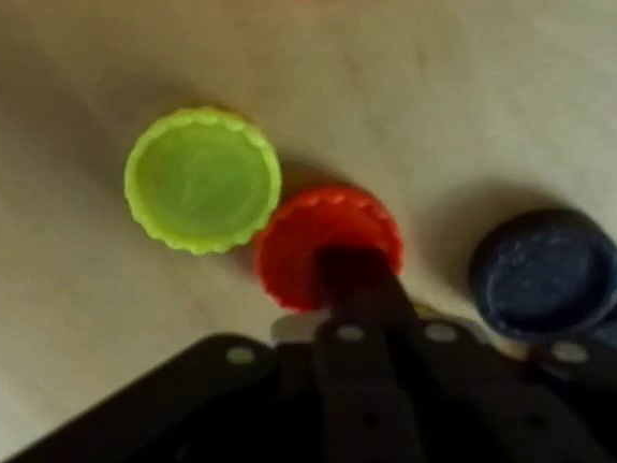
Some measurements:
Prompt: Would a ruler show the yellow disc at (202, 182) as wider than 7 centimeters?
(A) No
(B) Yes
Response: (A)

Prompt: Could you estimate how far the red disc at (289, 251) is from the camera?
(A) 16.6 centimeters
(B) 27.1 centimeters
Response: (A)

